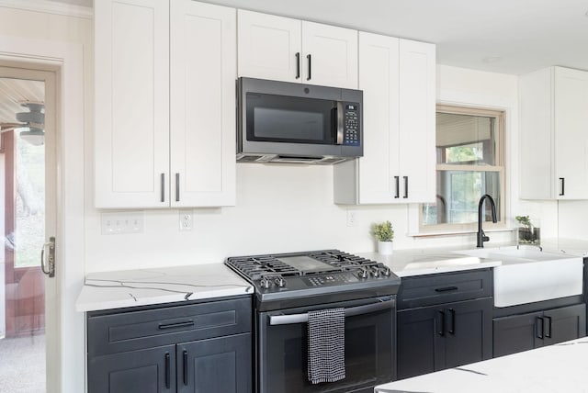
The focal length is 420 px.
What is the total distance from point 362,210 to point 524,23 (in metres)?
1.54

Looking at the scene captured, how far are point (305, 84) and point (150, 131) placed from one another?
0.88m

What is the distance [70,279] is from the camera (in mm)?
2225

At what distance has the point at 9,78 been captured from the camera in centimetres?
223

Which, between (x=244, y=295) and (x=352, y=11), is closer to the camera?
(x=244, y=295)

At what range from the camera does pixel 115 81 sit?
6.69 ft

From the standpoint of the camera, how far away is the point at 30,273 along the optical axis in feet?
7.51

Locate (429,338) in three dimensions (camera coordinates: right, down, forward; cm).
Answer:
(79, 82, 241)

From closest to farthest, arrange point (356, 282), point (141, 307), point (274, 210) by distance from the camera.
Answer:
point (141, 307)
point (356, 282)
point (274, 210)

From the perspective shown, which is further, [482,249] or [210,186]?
[482,249]

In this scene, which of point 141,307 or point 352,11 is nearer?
point 141,307

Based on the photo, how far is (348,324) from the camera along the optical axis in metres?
2.10

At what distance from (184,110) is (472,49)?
2096mm

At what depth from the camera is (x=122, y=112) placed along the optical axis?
2.05 metres

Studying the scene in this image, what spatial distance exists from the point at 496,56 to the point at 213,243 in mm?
2470

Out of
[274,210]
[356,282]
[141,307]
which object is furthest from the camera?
[274,210]

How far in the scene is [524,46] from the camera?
2902 mm

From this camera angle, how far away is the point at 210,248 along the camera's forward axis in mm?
2529

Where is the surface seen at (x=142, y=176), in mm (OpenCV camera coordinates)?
(-761, -99, 2094)

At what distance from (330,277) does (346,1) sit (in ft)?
4.83

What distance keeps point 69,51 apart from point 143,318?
1.49m

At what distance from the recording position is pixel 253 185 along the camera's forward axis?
2637mm

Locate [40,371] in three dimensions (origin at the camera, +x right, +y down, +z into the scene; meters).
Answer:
(-1.38, 0.96, 2.27)
